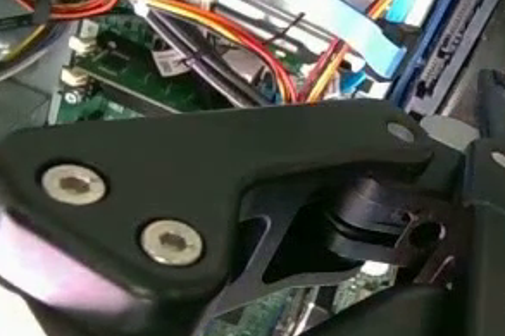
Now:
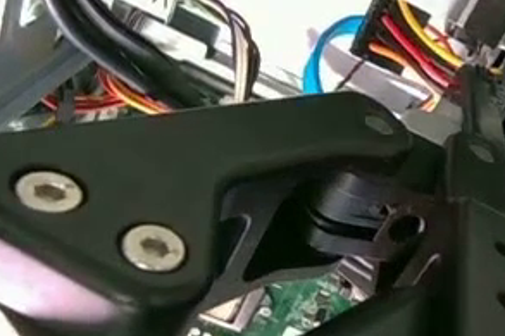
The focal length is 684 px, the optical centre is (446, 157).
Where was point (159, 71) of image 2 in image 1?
out of view
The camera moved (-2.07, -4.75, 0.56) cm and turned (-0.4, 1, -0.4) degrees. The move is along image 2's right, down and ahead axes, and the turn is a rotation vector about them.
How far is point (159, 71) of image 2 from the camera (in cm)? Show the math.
Match in image 1: out of view, so can't triangulate
Depth by eye ≈ 24.3 cm
